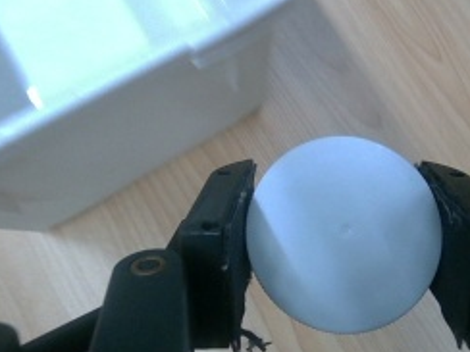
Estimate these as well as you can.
required jaw opening for the pale round ball @ (343, 233):
39 mm
lens-to-pale round ball @ (343, 233) distance:
83 mm
